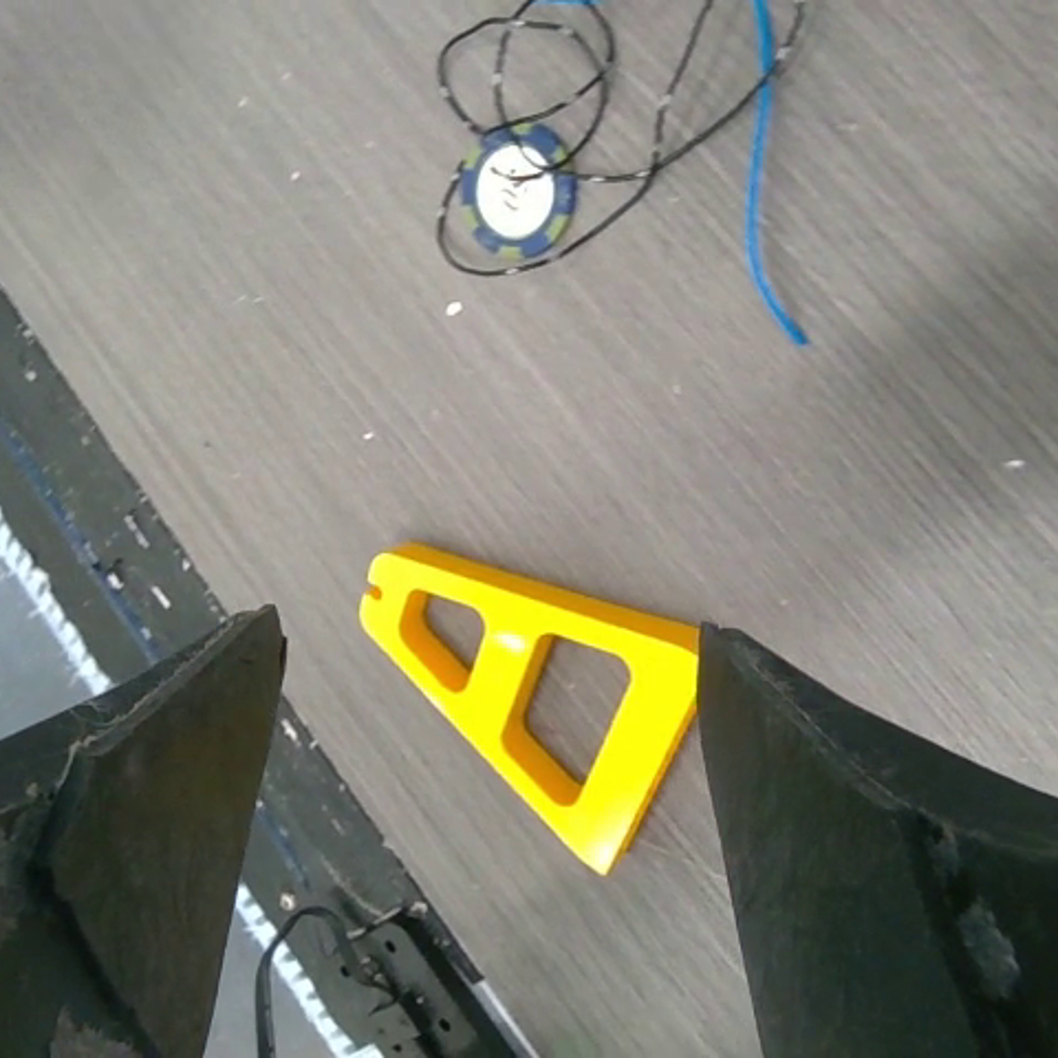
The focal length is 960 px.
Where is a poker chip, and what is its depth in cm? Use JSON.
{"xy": [514, 197], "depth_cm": 28.9}
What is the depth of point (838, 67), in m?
0.234
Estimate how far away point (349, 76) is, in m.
0.313
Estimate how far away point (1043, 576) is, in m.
0.241
